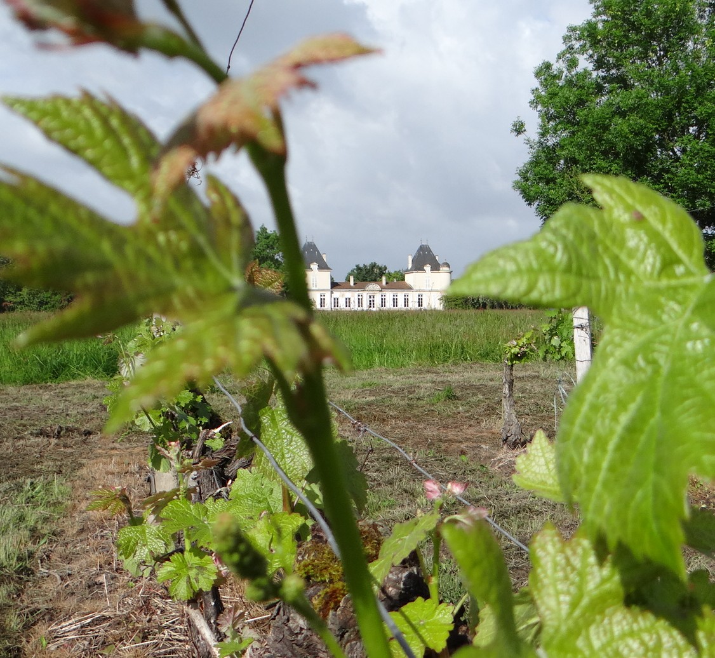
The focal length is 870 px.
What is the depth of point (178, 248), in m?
0.26
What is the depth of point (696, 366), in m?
0.27
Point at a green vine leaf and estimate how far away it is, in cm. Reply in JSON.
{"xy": [247, 109], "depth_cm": 25.4}
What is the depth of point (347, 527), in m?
0.26
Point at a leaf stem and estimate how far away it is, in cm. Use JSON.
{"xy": [320, 418], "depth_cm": 26.0}
